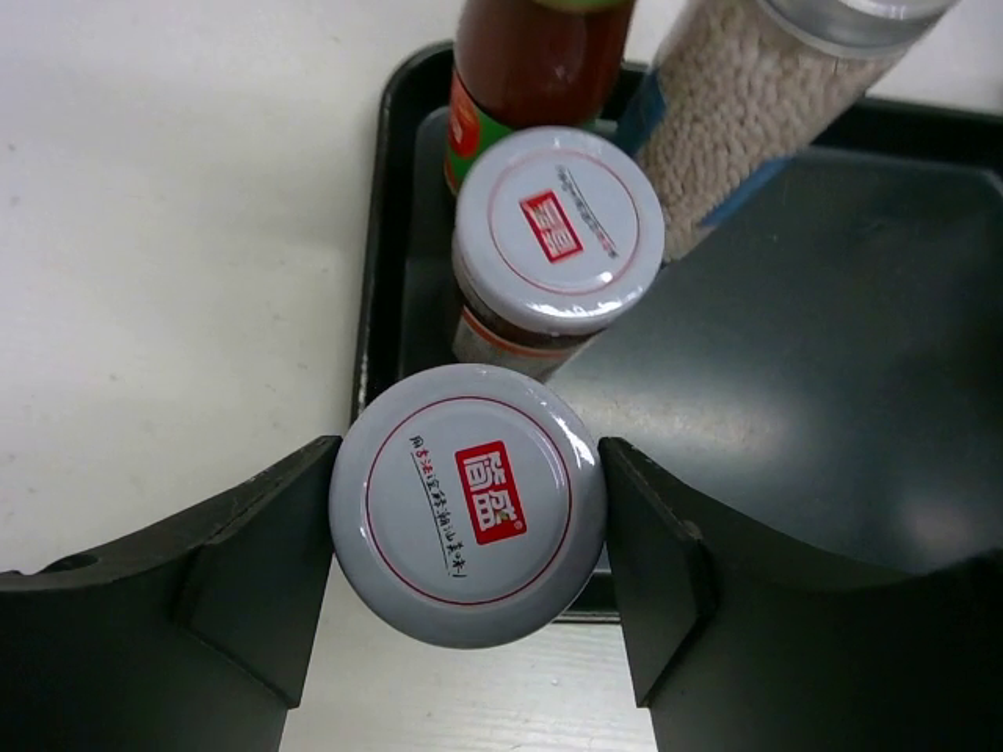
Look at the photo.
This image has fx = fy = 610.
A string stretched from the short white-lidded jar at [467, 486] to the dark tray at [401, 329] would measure 0.137 m.
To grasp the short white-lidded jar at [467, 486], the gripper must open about 0.060 m.
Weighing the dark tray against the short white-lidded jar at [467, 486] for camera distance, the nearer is the short white-lidded jar.
